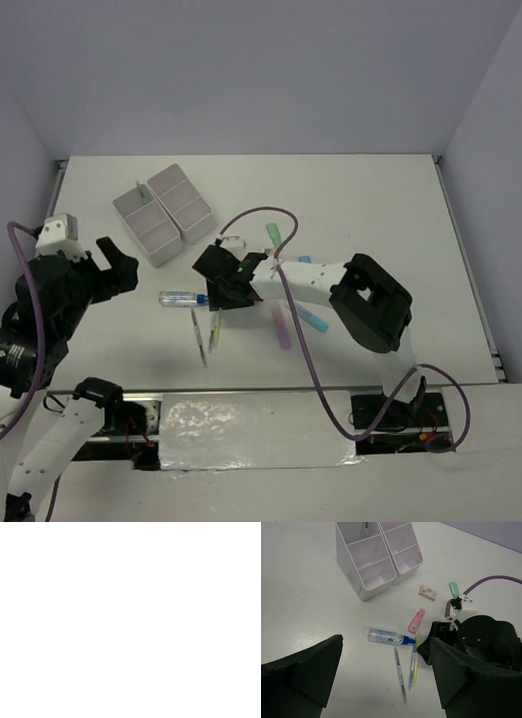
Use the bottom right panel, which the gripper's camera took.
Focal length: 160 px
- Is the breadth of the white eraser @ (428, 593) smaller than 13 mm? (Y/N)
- N
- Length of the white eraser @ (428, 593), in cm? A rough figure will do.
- 6 cm
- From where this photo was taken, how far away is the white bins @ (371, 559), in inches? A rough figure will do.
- 18 in
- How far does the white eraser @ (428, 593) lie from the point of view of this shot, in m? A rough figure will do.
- 0.50 m
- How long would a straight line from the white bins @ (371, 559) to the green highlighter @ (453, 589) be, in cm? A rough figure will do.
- 29 cm
